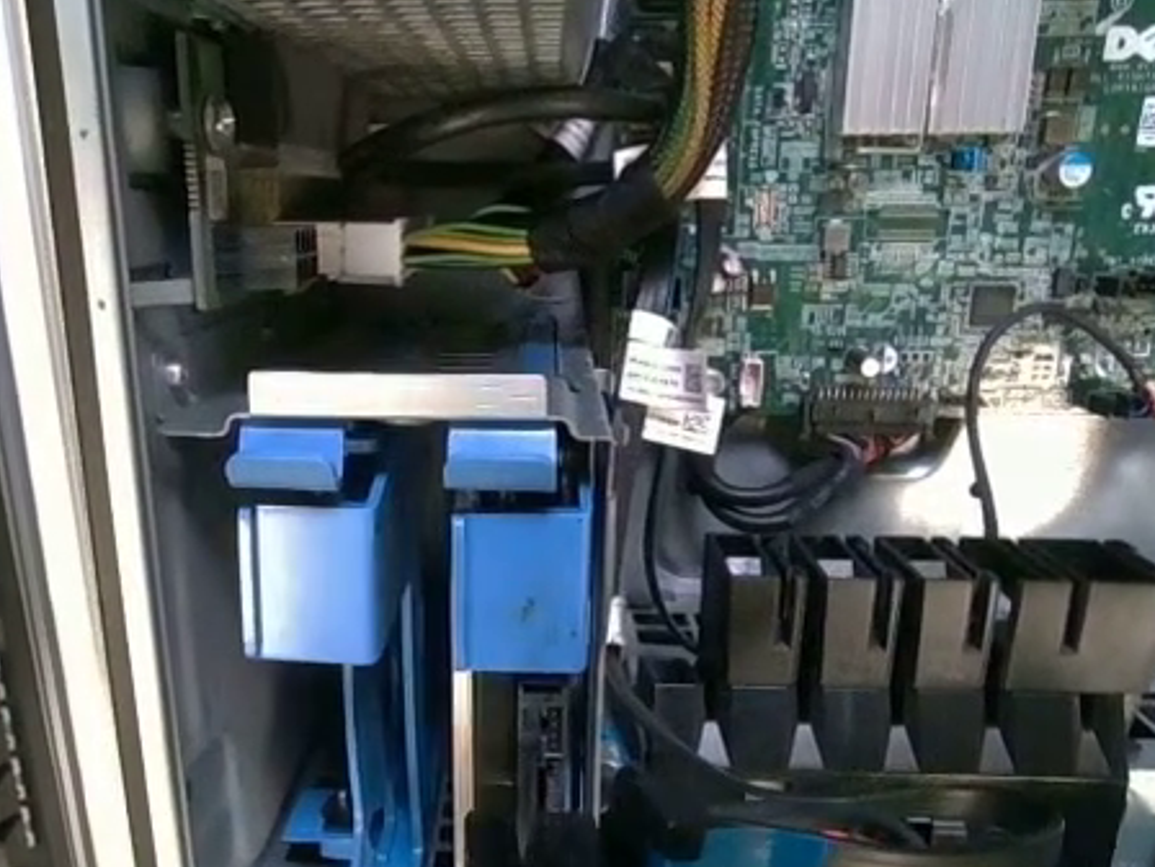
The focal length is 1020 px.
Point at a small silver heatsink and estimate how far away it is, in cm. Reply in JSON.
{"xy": [947, 14], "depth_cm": 24.2}
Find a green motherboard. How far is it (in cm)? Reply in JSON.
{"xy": [1130, 189], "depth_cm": 25.8}
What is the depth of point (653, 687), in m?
0.23
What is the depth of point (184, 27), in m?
0.15
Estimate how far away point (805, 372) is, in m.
0.28
